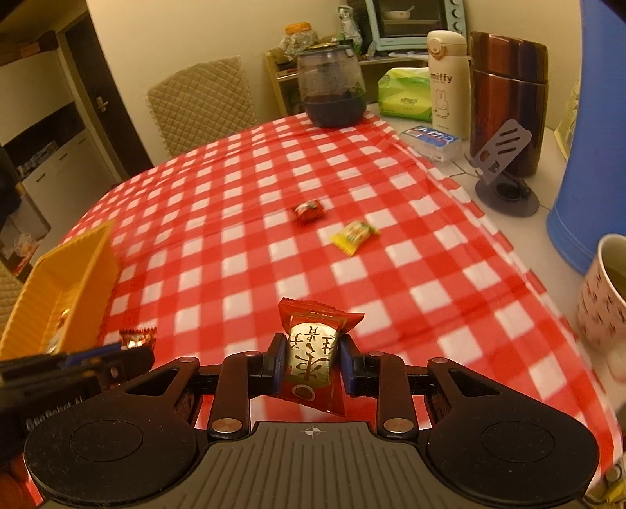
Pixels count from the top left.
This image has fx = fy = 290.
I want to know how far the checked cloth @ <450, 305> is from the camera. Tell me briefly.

The checked cloth @ <450, 305> has a depth from the camera of 8.8in.

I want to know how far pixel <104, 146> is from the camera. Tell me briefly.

Pixel <104, 146> has a depth from the camera of 94.2in.

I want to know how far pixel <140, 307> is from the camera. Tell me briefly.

Pixel <140, 307> has a depth from the camera of 11.8in.

